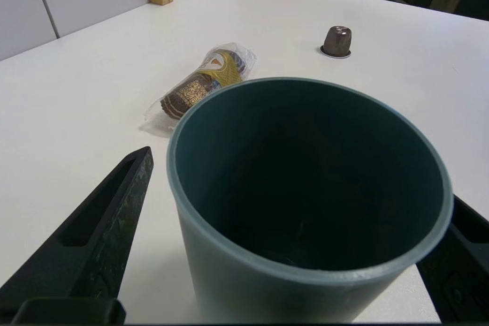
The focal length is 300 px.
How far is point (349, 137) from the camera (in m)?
0.100
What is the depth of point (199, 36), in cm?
36.8
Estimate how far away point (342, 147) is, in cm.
10.3
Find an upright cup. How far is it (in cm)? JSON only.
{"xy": [308, 198], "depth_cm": 12.5}
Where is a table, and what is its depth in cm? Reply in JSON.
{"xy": [31, 132], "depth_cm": 23.2}
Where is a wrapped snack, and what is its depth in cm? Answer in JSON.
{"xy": [201, 83], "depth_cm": 23.1}
